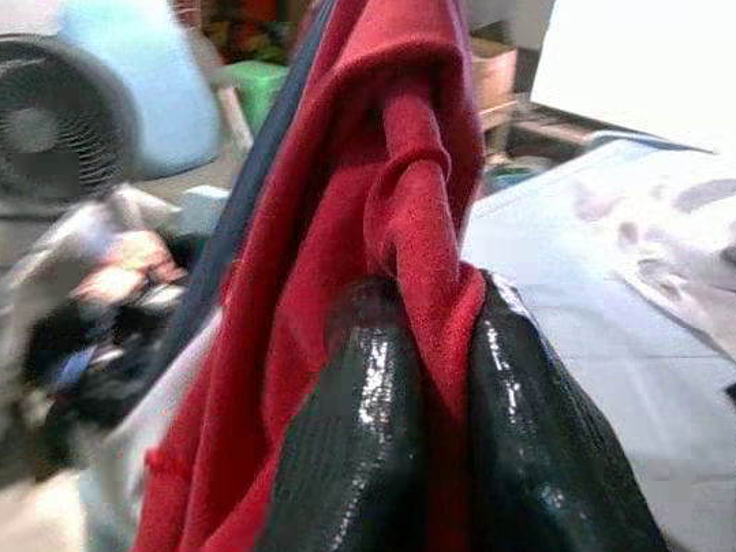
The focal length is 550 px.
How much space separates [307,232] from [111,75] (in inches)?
35.65

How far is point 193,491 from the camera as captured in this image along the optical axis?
0.380 ft

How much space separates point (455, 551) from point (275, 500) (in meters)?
0.02

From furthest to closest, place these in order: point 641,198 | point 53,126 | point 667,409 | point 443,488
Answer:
1. point 53,126
2. point 641,198
3. point 667,409
4. point 443,488

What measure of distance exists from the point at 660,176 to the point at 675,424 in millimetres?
369

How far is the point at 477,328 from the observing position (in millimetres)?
68

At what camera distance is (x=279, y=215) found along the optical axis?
10.8cm

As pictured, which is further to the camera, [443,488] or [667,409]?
[667,409]

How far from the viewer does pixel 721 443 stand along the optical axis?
361 millimetres

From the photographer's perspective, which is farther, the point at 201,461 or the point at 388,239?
the point at 201,461

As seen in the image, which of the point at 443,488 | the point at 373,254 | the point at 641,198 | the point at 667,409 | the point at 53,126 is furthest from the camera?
the point at 53,126

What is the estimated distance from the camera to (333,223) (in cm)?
10.3

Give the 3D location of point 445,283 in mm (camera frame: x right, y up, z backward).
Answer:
(10, -1, -72)

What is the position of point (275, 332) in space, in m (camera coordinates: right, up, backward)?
(-0.018, -0.011, -0.110)

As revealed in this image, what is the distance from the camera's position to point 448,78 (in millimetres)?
95

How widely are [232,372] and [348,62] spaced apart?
0.209 ft

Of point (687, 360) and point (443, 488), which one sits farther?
point (687, 360)

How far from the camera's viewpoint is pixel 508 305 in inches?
2.76

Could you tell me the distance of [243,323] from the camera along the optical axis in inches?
4.37

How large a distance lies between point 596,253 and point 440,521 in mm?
546

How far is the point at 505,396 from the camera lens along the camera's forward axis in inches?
2.38

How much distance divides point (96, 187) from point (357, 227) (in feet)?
3.02

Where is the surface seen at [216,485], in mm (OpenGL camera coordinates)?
(-30, -42, -113)
